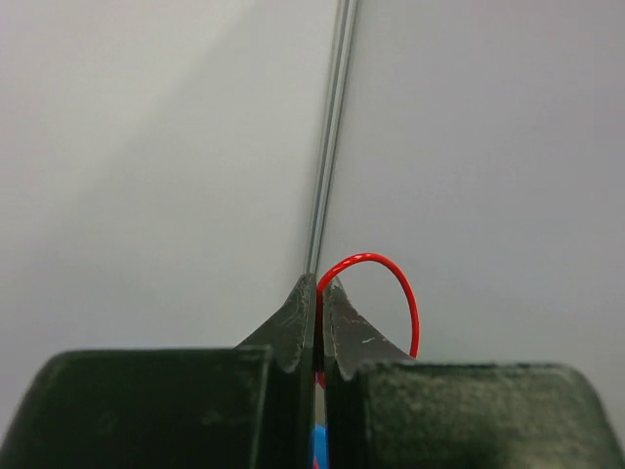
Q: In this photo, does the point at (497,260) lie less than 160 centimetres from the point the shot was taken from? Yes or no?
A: yes
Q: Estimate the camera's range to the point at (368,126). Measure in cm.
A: 77.9 centimetres
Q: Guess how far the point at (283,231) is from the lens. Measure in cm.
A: 84.6 centimetres
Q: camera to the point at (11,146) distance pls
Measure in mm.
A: 404 millimetres
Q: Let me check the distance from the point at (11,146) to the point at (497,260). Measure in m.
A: 0.733 metres
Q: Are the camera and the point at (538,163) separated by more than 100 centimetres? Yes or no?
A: no
